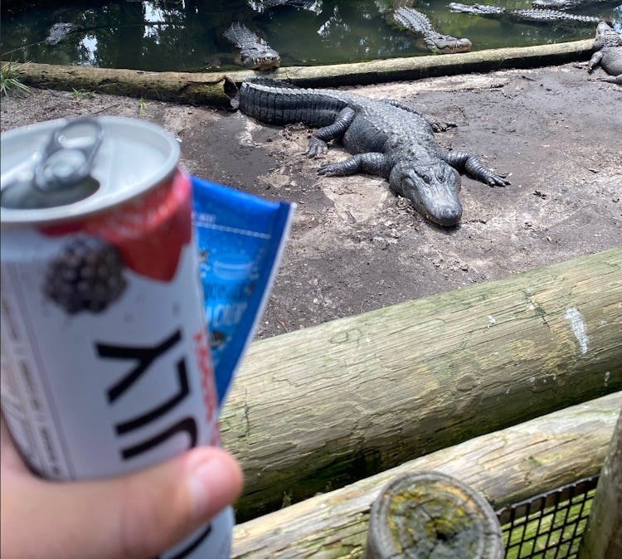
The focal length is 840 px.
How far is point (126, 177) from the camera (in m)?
0.245
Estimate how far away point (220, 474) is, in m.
0.255
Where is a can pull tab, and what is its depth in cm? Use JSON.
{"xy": [69, 154], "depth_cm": 24.4}
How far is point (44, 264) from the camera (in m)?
0.233
